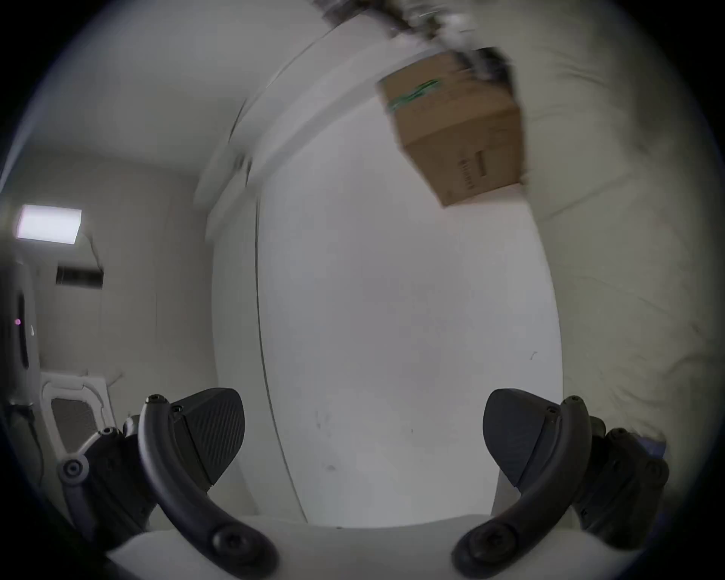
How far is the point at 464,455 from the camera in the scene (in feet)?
0.729
